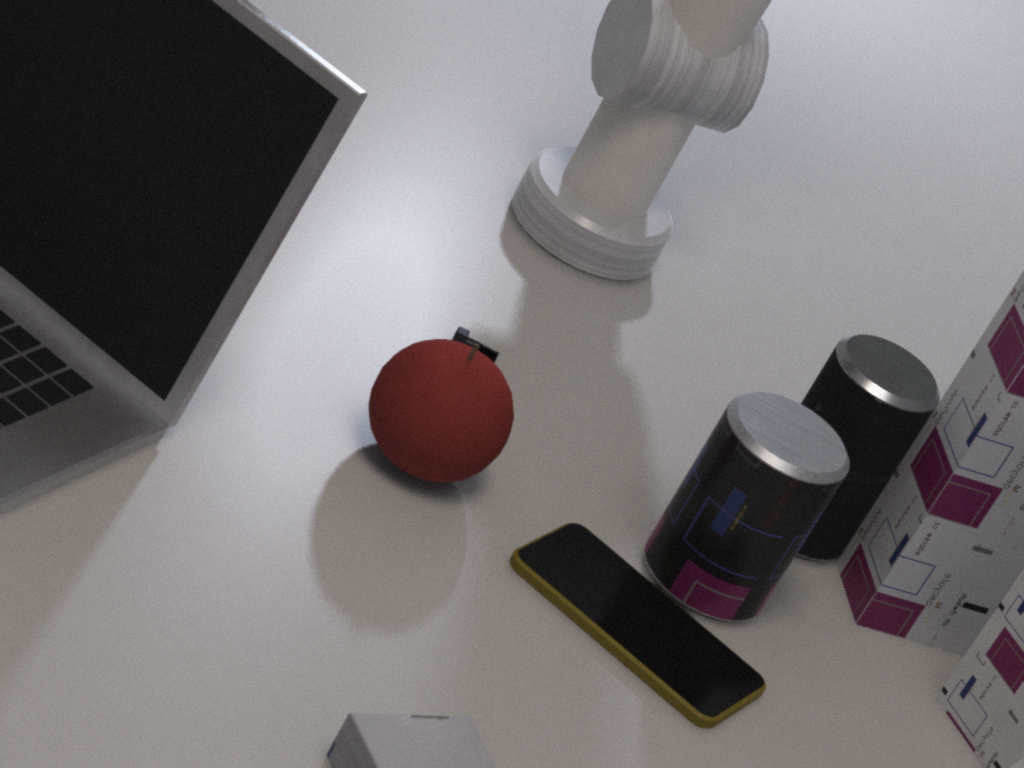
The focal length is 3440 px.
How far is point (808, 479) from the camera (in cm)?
183.0
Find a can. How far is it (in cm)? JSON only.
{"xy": [746, 506], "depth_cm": 184.0}
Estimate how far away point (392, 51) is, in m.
2.254
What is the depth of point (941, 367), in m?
2.242
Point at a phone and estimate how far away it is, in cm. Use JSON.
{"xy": [638, 624], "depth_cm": 183.3}
